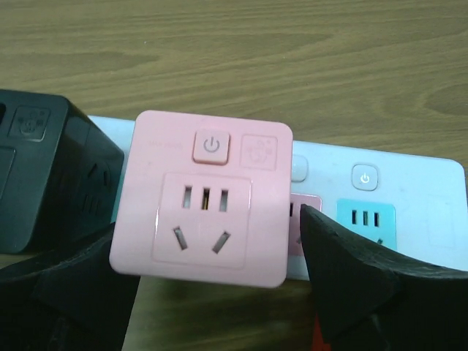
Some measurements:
Which object is more distant from the gripper's fingertips, the white power strip near x=424, y=197 or the teal socket near x=365, y=219?
Answer: the white power strip
Name the object, the pink cube plug near x=205, y=197 or the black cube plug near x=44, y=183, that is farther from the gripper's fingertips.
Answer: the black cube plug
